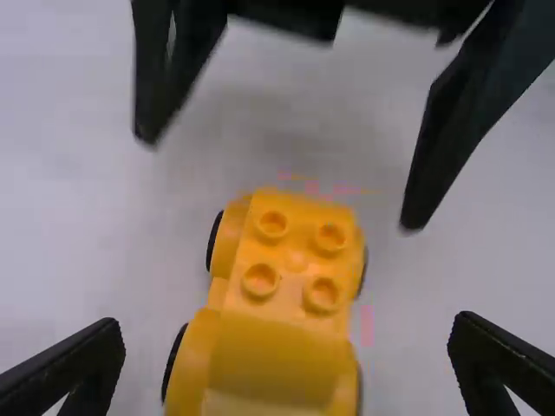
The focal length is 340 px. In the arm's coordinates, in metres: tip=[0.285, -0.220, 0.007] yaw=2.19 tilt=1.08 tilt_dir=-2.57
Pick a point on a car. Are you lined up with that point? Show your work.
Car: at (278, 329)
Where the gripper would land if lowered straight down: (286, 334)
Offset right in the image: about -0.003 m
Offset up in the image: about -0.001 m
Image right, in the arm's axes = (cos(yaw), sin(yaw)) = (cos(2.19), sin(2.19)) = (-0.580, 0.814)
Image up, in the arm's axes = (-sin(yaw), cos(yaw)) = (-0.814, -0.580)
Move = offset right * image right + offset up * image up = -0.003 * (-0.580, 0.814) + (-0.001) * (-0.814, -0.580) = (0.003, -0.002) m
New position = tip + move = (0.285, -0.220) + (0.003, -0.002) = (0.288, -0.222) m
Distance to move = sqrt(0.003^2 + (-0.002)^2) = 0.004 m
Lined up (within 0.02 m)? 0.004 < 0.02, so yes
